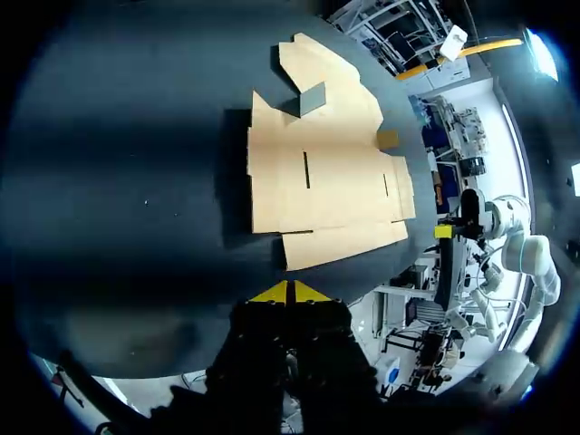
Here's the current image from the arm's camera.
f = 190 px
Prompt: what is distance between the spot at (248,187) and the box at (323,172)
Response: Best guess: 9.7cm.

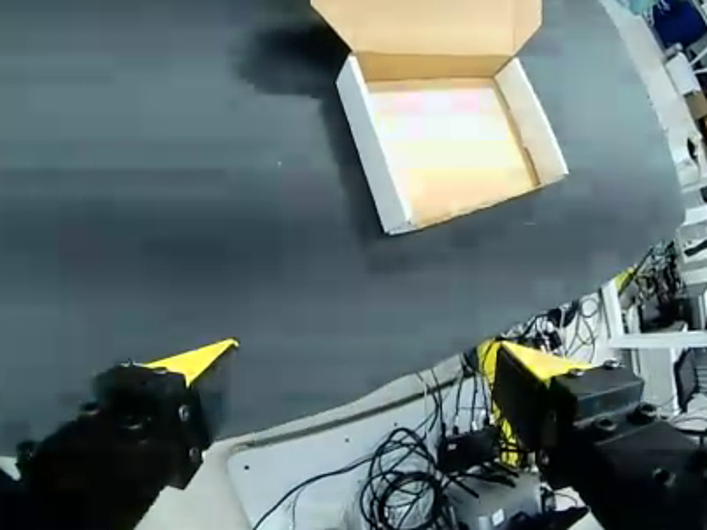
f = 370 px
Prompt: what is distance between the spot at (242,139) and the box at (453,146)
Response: Best guess: 18.6cm.

